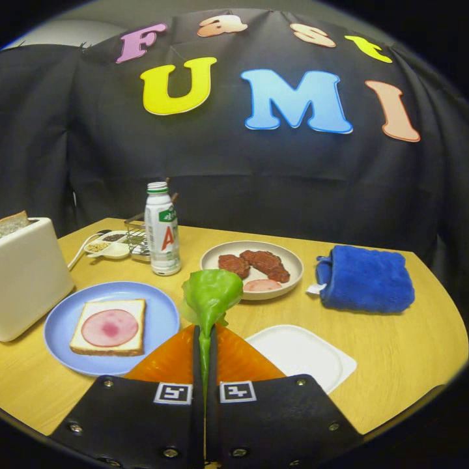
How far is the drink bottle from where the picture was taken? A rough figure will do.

390 mm

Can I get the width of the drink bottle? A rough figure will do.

61 mm

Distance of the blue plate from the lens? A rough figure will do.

247 mm

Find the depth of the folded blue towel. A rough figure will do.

267 mm

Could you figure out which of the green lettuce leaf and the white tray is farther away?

The white tray

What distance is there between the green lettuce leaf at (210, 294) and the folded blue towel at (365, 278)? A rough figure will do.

283 mm

